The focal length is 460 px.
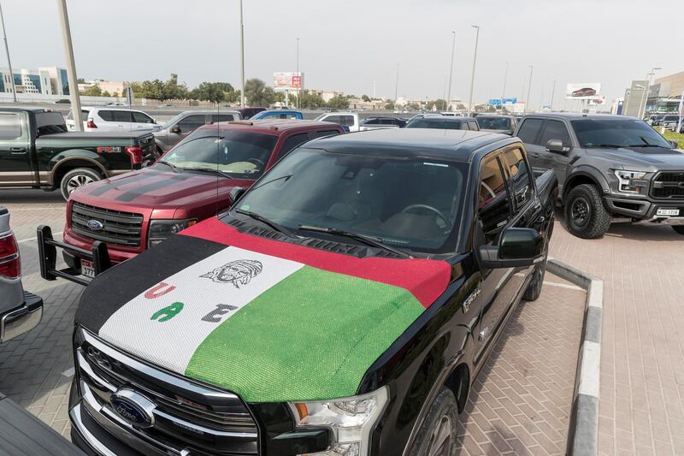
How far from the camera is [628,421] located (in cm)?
328

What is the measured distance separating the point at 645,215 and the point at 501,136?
16.2 ft

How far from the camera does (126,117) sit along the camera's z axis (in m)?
18.4

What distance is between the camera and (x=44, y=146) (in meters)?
9.18

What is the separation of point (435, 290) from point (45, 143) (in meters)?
9.57

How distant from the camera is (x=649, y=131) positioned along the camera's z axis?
29.7 feet

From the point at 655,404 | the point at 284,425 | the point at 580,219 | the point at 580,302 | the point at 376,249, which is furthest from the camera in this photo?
the point at 580,219

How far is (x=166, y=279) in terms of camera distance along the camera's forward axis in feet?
7.88

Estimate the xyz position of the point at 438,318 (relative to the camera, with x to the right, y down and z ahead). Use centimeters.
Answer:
(46, 44, 223)

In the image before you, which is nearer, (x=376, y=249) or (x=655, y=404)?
(x=376, y=249)

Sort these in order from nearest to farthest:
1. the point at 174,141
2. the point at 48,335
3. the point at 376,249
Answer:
the point at 376,249 → the point at 48,335 → the point at 174,141

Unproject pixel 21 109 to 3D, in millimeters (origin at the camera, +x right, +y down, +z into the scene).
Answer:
(-6427, -2385, 9289)

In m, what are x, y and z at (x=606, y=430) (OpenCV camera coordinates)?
(1.82, 1.39, 3.18)

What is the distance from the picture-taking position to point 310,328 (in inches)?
77.4

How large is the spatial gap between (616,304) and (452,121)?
10.2m

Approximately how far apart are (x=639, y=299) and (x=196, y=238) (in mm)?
5306

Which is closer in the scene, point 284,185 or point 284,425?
point 284,425

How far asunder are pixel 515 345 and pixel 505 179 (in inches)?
67.9

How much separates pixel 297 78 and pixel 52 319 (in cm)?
7768

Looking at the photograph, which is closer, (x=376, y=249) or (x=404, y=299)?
(x=404, y=299)

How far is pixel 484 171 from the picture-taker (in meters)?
3.21

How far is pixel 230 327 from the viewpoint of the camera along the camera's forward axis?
196cm

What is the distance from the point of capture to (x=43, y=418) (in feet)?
10.7
